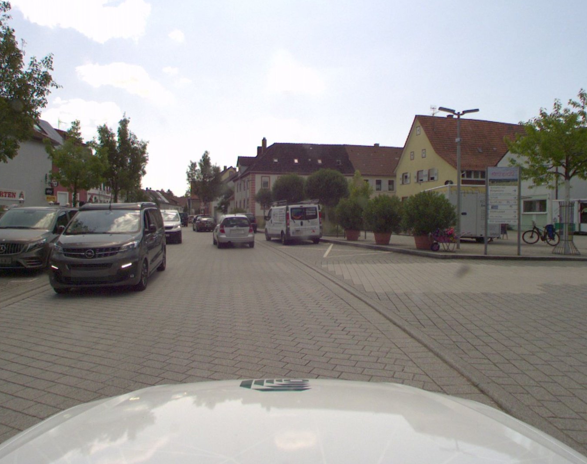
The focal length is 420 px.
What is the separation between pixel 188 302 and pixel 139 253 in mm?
1926

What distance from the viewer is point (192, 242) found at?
25.2 meters

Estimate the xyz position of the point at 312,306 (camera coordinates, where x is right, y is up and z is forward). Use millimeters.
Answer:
(297, -1269, 7394)

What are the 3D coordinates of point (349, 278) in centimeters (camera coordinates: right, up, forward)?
(129, -110, 1019)

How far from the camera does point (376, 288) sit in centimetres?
885

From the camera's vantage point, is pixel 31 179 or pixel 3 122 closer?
pixel 3 122

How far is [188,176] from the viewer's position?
57372 millimetres

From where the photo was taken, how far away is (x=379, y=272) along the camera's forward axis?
11.3m

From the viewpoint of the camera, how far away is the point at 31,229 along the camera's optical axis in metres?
11.4

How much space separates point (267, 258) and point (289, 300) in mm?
7988

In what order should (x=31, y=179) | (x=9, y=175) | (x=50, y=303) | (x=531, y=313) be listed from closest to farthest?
(x=531, y=313) < (x=50, y=303) < (x=9, y=175) < (x=31, y=179)

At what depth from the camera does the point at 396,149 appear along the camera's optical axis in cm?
6553

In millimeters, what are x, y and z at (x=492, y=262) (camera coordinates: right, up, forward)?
(5912, -891, 13059)

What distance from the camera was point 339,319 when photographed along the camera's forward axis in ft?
21.2

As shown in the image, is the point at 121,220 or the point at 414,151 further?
the point at 414,151

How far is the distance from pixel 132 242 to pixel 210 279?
7.87ft

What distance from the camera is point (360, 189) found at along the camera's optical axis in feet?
150

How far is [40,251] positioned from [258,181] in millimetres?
46299

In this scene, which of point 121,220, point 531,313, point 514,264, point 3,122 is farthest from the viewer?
point 514,264

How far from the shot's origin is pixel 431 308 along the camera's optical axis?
704 centimetres

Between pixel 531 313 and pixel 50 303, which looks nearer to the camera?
pixel 531 313

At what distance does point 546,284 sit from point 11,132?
1225 cm

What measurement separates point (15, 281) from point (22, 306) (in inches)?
134
